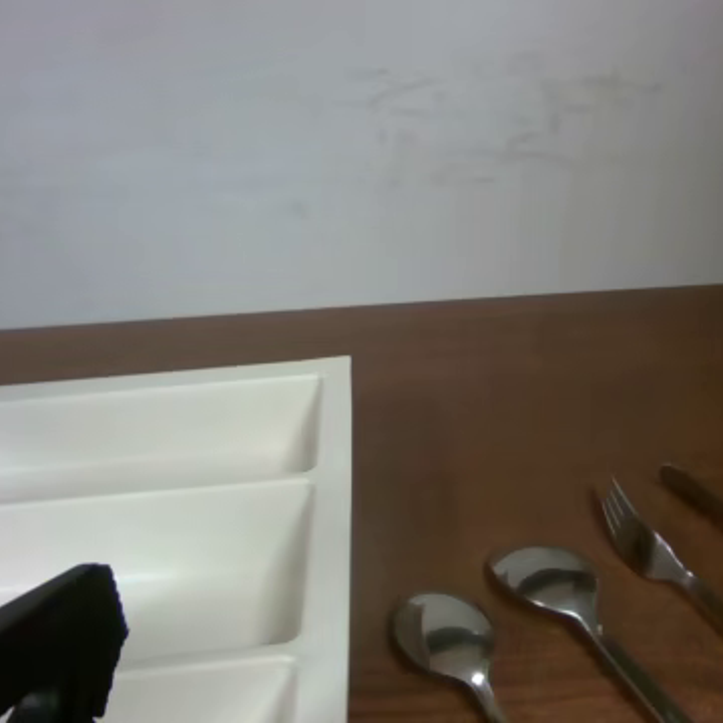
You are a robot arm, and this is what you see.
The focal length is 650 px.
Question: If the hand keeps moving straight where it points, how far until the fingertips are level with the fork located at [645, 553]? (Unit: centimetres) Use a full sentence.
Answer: In the pointing direction, the distance still to close between the jaws and the fork located at [645, 553] is 18.6 centimetres.

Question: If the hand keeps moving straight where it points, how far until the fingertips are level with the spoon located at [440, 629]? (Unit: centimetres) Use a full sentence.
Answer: In the pointing direction, the distance still to close between the jaws and the spoon located at [440, 629] is 14.5 centimetres.

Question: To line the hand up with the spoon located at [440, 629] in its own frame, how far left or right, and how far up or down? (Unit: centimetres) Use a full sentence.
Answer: In the tool frame, pointing the fingers straight at the spoon located at [440, 629] calls for a shift of 0.7 centimetres to the right and 16.2 centimetres down.

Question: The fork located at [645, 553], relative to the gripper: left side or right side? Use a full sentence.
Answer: To reach the fork located at [645, 553], the hand has to go right.

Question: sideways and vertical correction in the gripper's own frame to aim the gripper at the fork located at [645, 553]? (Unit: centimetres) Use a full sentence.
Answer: To line the gripper up with the fork located at [645, 553] in its own frame, it should move 11.0 centimetres to the right and 15.3 centimetres down.

